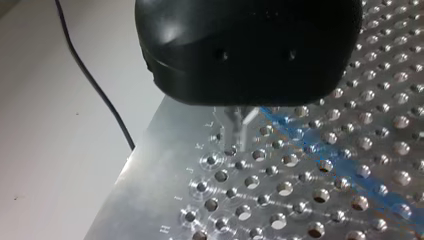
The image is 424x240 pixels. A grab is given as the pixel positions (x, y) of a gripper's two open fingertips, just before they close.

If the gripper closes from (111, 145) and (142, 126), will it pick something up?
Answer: No

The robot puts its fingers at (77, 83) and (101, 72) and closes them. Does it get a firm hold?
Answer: Yes

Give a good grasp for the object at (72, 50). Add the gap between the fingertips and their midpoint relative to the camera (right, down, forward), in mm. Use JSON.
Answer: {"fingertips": [[80, 83], [100, 73]], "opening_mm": 29, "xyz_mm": [-165, -67, 401]}

